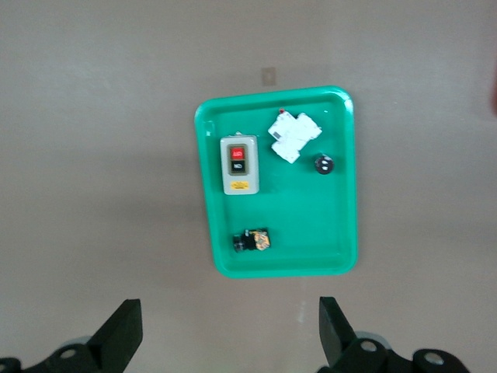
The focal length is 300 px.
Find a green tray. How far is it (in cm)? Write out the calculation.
Position in the image: (306, 207)
Endpoints: (273, 92), (280, 276)
Size in pixels = sqrt((280 - 273)^2 + (276 - 92)^2) = 184 px
Physical size ≈ 33.4 cm
Depth = focal length * physical size / size in pixels = 300 * 33.4 / 184 = 54.5 cm
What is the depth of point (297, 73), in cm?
50.6
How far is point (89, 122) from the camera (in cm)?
57.0
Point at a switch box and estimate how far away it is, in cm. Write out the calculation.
Position in the image: (238, 148)
Endpoints: (237, 134), (241, 194)
Size in pixels = sqrt((241 - 237)^2 + (194 - 134)^2) = 60 px
Physical size ≈ 10.0 cm
Depth = focal length * physical size / size in pixels = 300 * 10.0 / 60 = 50.0 cm
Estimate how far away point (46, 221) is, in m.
0.63
